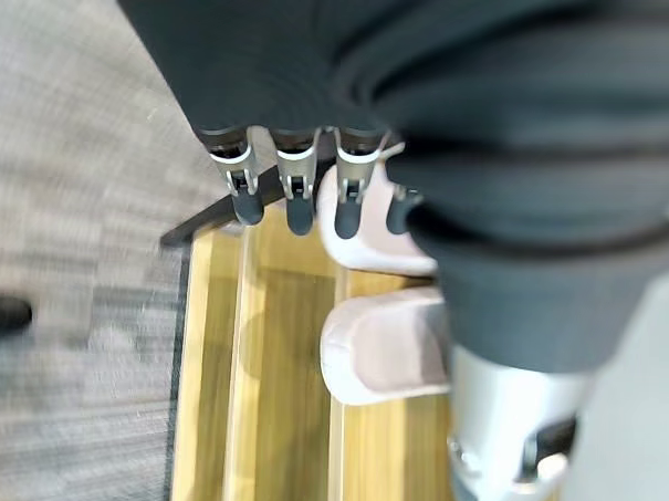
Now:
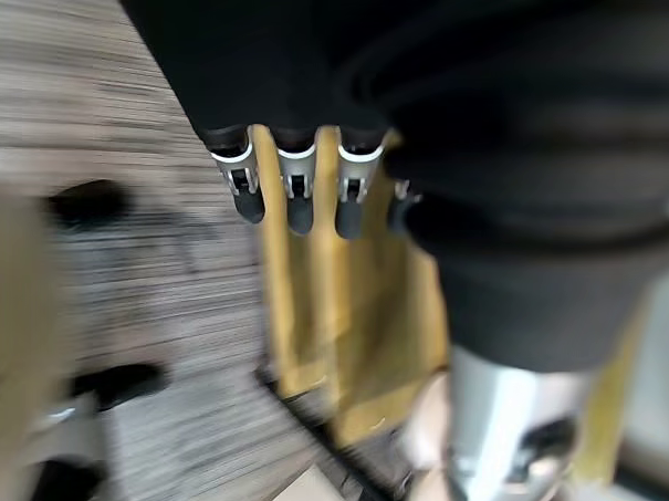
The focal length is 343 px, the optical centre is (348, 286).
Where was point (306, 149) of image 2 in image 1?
on the gripper
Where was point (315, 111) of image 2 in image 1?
on the gripper
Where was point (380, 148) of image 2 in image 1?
on the gripper
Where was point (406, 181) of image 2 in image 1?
on the gripper
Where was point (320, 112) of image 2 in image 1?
on the gripper
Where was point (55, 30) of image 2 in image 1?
[20, 154]
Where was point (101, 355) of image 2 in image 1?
out of view
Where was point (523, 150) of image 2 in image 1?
on the gripper
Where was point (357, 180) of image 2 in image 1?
on the gripper
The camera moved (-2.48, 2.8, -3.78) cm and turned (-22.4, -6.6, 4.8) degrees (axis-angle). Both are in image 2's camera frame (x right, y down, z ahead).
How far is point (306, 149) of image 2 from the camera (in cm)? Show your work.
Match in image 1: it moves with the camera, so can't triangulate
Depth by eye ≈ 15.9 cm
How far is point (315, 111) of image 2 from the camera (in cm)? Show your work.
Match in image 1: it moves with the camera, so can't triangulate
Depth by eye ≈ 10.7 cm
